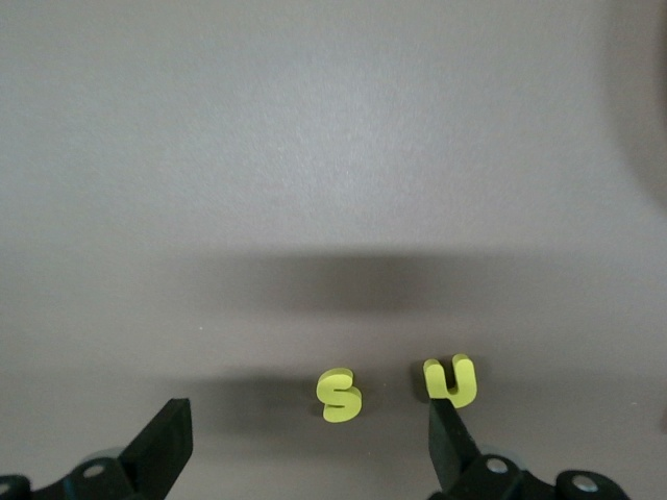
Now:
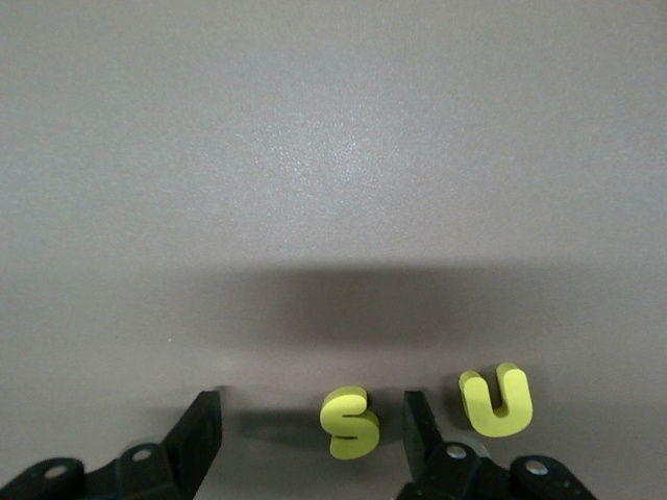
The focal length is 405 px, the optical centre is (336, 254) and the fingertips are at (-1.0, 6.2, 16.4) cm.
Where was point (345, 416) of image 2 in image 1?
[336, 390]
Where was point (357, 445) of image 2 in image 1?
[344, 412]
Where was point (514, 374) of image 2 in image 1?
[464, 363]
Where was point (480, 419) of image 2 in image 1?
[437, 395]
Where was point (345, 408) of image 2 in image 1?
[336, 384]
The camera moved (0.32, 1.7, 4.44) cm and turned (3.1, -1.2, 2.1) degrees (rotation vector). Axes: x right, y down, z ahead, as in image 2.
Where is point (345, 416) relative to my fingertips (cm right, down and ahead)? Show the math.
In image 1: (336, 390)
Lens distortion: small
Without the rotation = (336, 390) rotated by (-3.1, 1.2, -2.1) degrees = (350, 415)
Shift in x = 350 - 345 = 5 px, too small to triangulate
Depth by eye: about 15.0 cm
Right of the camera = (x - centre x) * depth / focal length = (345 - 336) * 15.0 / 405 = 0.3 cm
Down from the camera = (y - centre y) * depth / focal length = (416 - 254) * 15.0 / 405 = 6.0 cm
From the fingertips = (right, down, depth) - fingertips = (0.3, 6.0, 15.0) - (-1.0, 6.2, 16.4) = (1.3, -0.2, -1.4) cm
If I closed now, would that point be between the fingertips? yes
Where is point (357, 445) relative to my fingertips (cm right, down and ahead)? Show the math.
In image 1: (344, 412)
Lens distortion: small
Without the rotation = (344, 412) rotated by (-3.1, 1.2, -2.1) degrees = (359, 437)
Shift in y = 437 - 445 = -8 px, too small to triangulate
Depth by eye: about 15.1 cm
Right of the camera = (x - centre x) * depth / focal length = (357 - 336) * 15.1 / 405 = 0.8 cm
Down from the camera = (y - centre y) * depth / focal length = (445 - 254) * 15.1 / 405 = 7.1 cm
From the fingertips = (right, down, depth) - fingertips = (0.8, 7.1, 15.1) - (-1.0, 6.2, 16.4) = (1.8, 0.9, -1.3) cm
If I closed now, would that point be between the fingertips? yes
